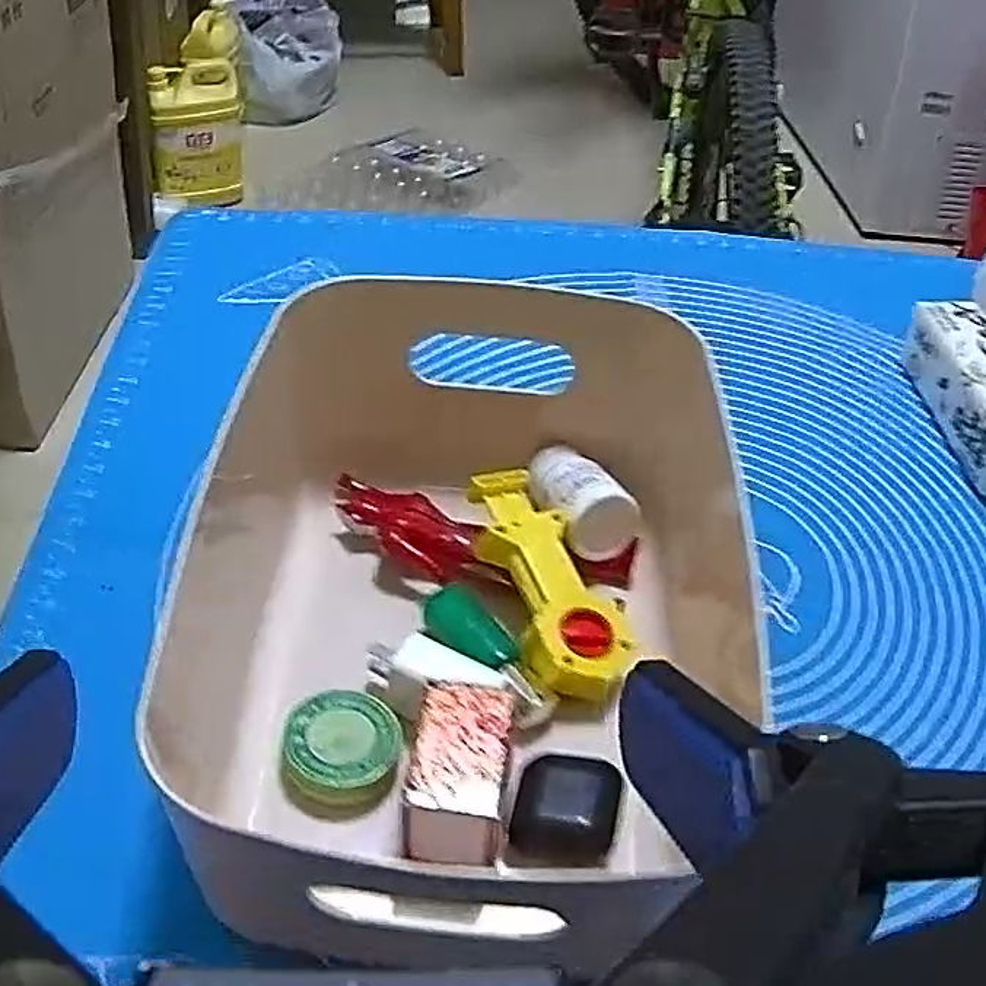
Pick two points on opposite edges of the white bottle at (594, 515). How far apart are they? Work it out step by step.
Actual size: about 6.7 cm
Edges: (534, 455), (627, 548)
Apparent size = sqrt((627 - 534)^2 + (548 - 455)^2) = 132 px
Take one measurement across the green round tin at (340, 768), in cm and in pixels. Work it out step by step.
Actual size: about 5.5 cm
Edges: (338, 820), (345, 690)
Apparent size = sqrt((345 - 338)^2 + (820 - 690)^2) = 130 px
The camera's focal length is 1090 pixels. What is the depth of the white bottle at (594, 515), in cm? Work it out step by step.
Distance = focal length * actual size / apparent size = 1090 * 6.7 / 132 = 55.3 cm
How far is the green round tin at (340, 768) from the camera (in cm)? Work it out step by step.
Distance = focal length * actual size / apparent size = 1090 * 5.5 / 130 = 46.1 cm
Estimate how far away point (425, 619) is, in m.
0.492
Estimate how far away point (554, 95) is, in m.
2.116
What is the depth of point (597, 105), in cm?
208.1
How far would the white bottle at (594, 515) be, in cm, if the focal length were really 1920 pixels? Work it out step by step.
Distance = focal length * actual size / apparent size = 1920 * 6.7 / 132 = 97.5 cm
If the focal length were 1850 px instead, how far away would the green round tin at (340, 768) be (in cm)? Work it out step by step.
Distance = focal length * actual size / apparent size = 1850 * 5.5 / 130 = 78.3 cm
